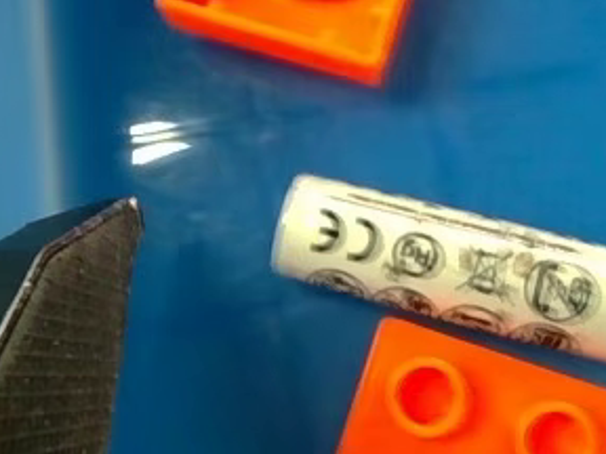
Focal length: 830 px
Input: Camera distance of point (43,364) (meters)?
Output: 0.071
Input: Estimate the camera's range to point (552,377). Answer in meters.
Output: 0.107
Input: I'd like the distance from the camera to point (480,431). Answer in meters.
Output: 0.105
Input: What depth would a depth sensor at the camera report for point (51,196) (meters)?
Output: 0.116
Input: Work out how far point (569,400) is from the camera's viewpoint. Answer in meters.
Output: 0.106
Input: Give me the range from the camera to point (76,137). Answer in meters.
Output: 0.119
